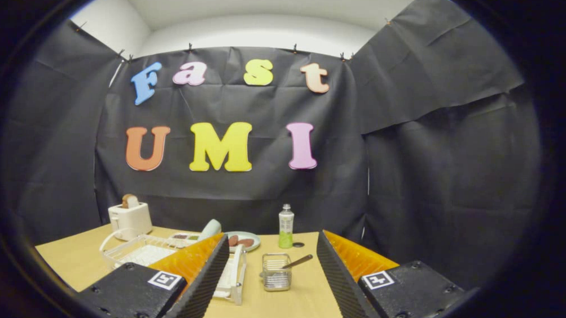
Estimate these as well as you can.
| farthest of point (299, 256) and the green-filled bottle at pixel (285, 226) | green-filled bottle at pixel (285, 226) |
| true distance the spoon at pixel (297, 261) to point (168, 233) (cm) | 69.2 |
| Euclidean the pale plate at pixel (250, 235)–the white toaster at pixel (130, 220) (cm) | 54.2 |
| depth reading for the spoon at pixel (297, 261) (cm) | 32.0 |
